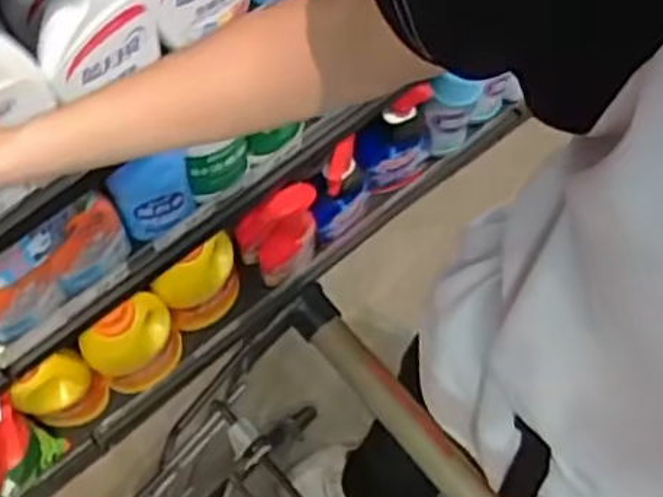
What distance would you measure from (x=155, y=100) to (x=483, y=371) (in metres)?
0.28

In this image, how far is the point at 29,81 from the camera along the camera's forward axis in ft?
1.86

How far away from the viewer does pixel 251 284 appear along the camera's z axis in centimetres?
133.2

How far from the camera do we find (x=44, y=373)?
1.02m

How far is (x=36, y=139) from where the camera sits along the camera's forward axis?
44.1 cm

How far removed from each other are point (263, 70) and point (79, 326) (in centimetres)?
61.4

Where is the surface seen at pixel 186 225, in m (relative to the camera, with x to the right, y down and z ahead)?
(-0.178, -0.028, 0.974)

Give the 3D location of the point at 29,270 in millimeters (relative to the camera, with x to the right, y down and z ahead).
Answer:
(-312, 23, 805)

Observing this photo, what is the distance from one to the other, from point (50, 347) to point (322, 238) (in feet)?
1.74

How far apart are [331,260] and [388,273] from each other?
16.6 cm

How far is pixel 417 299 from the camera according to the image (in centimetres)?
150.3

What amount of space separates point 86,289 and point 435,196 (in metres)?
0.73

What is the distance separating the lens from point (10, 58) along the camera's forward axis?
54.6 centimetres

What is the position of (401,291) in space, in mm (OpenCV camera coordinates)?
(118, 78, 1502)

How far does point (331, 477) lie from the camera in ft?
4.37

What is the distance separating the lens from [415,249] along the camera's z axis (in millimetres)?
1510

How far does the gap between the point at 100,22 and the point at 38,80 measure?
0.06 m

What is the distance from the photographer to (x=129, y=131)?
1.472 feet
